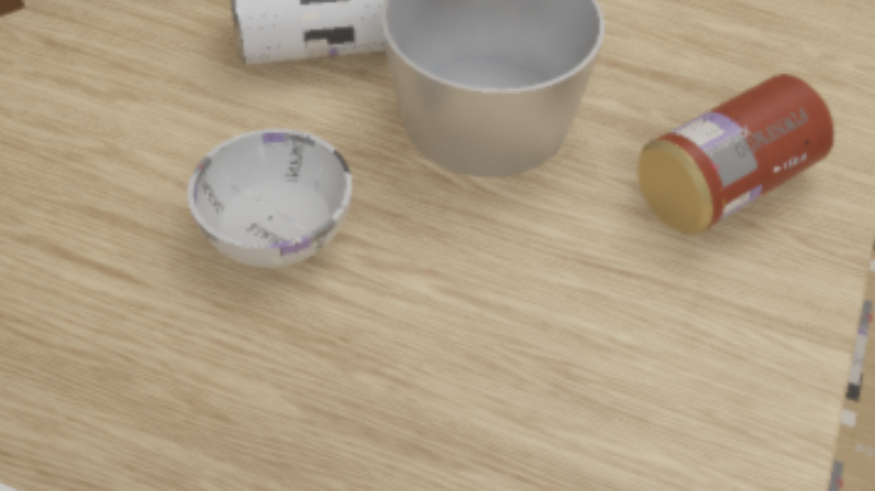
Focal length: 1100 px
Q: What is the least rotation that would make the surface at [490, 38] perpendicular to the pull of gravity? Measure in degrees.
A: 80 deg
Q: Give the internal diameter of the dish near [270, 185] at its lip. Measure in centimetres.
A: 9 centimetres
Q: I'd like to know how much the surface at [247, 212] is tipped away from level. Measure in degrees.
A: 0 deg
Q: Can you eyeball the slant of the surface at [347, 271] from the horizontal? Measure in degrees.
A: 0 deg
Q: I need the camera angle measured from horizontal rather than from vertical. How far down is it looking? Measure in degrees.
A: 51 deg
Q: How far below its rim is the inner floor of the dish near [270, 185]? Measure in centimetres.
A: 3 centimetres
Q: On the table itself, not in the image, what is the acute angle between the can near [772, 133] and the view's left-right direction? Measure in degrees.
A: 35 deg
